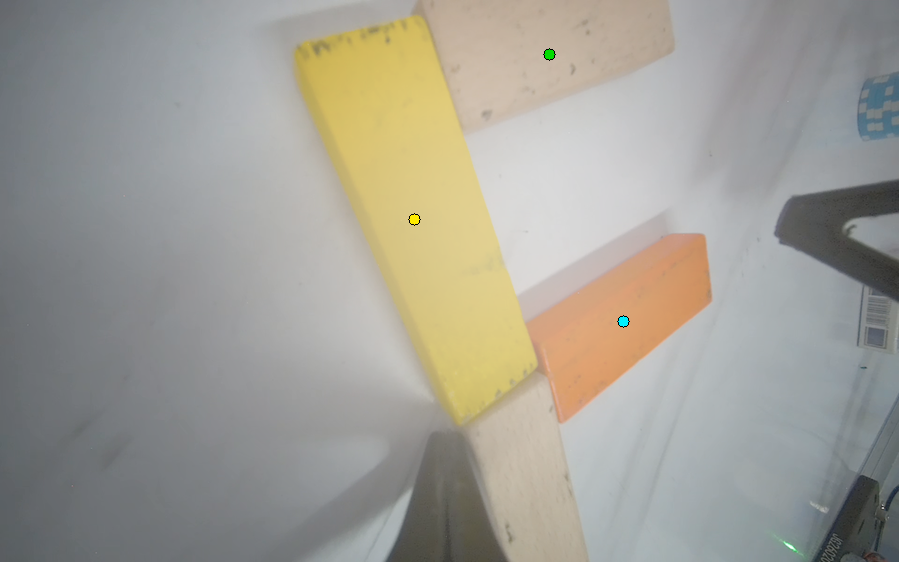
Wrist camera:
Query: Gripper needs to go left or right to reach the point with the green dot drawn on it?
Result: right
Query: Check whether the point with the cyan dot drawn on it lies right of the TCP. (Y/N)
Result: Y
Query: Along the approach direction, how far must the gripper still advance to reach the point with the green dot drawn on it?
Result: 0.036 m
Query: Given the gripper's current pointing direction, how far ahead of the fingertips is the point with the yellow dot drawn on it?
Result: 0.007 m
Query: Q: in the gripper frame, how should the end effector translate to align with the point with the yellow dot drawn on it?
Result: left by 0.007 m and up by 0.066 m
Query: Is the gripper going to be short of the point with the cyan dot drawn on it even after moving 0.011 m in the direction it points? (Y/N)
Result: Y
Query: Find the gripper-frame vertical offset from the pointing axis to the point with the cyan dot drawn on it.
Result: up by 0.026 m
